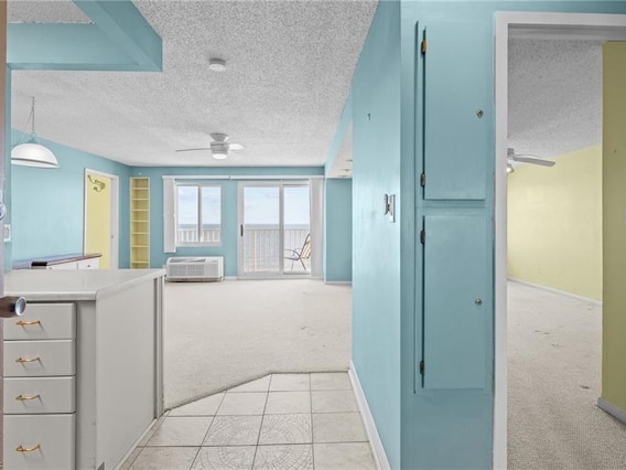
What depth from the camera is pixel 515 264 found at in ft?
23.4

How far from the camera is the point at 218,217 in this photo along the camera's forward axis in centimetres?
766

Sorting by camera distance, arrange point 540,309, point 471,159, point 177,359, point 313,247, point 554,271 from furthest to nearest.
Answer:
point 313,247, point 554,271, point 540,309, point 177,359, point 471,159

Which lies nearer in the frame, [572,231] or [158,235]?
[572,231]

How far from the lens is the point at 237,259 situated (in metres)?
7.58

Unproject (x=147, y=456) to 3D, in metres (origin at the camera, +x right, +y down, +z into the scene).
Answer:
(-0.84, 1.13, 1.85)

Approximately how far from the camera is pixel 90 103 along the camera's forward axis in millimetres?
3732

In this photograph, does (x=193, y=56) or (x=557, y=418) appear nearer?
(x=557, y=418)

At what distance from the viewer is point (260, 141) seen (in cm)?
533

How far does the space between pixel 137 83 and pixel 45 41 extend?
0.87 metres

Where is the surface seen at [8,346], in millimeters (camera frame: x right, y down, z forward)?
(-1255, 461, 1503)

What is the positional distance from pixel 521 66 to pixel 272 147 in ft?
12.1

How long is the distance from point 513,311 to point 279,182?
16.0 ft

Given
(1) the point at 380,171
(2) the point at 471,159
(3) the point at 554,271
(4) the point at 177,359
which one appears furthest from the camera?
(3) the point at 554,271

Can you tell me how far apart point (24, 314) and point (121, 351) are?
1.40 feet

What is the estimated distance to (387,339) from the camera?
5.36 feet

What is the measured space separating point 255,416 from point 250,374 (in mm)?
606

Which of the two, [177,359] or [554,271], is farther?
[554,271]

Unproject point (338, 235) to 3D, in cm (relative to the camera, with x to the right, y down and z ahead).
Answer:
(51, 1, 713)

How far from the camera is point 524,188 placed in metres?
6.74

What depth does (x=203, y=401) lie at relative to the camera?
2425mm

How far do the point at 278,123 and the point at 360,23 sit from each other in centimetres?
232

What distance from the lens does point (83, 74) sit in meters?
3.04
